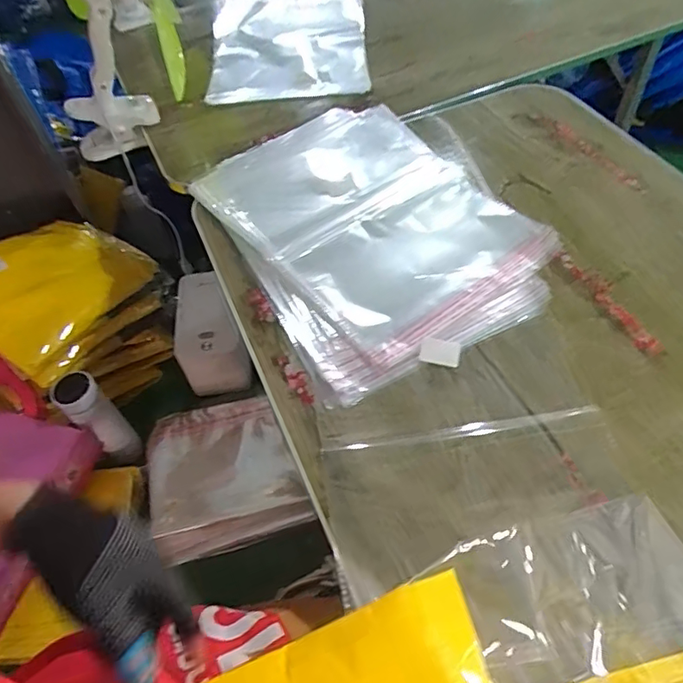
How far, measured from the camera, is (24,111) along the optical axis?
0.791 m

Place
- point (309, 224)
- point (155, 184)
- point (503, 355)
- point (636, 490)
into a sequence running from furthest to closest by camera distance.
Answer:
point (155, 184) > point (309, 224) > point (503, 355) > point (636, 490)

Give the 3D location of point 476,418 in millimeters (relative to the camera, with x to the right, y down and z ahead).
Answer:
(128, 72, 502)

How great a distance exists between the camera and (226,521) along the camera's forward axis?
883mm

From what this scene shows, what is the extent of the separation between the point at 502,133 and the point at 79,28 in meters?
1.407

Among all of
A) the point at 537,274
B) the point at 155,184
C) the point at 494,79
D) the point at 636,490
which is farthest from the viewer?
the point at 155,184

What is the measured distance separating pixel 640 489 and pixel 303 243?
43.2 cm

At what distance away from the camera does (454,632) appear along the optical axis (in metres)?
0.295

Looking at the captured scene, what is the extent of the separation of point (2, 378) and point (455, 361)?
660mm

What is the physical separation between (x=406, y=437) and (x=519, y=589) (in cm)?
18.6

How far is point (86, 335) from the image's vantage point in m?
0.843

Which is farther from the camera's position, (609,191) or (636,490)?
(609,191)

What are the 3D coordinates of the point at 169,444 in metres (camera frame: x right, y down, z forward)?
(-0.311, 0.187, 0.963)

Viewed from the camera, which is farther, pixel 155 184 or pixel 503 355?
pixel 155 184

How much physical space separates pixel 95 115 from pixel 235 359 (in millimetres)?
438

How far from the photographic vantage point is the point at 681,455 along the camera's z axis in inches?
18.34

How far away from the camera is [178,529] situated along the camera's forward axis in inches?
34.38

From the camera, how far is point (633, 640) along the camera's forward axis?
381mm

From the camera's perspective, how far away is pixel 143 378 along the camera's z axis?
1.054 meters

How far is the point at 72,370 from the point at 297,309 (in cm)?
46.2

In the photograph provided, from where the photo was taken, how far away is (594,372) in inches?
20.47

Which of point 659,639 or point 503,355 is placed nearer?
point 659,639

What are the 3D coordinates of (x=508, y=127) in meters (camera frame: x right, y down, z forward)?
(0.247, -0.316, 0.784)
